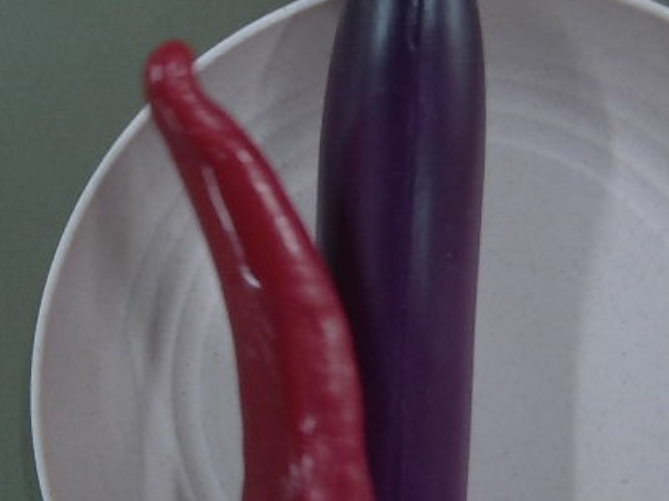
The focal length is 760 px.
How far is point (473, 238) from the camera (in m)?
0.179
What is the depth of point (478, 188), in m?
0.179
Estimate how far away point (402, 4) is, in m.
0.169
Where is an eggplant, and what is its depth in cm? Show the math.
Location: (404, 119)
Edges: (337, 283), (475, 291)
Span in the image = sqrt((475 - 337)^2 + (291 - 283)^2) = 138 px
Real span ≈ 3.2 cm
Distance from the camera = focal length * real span / span in the image = 760 * 3.2 / 138 = 17.6 cm
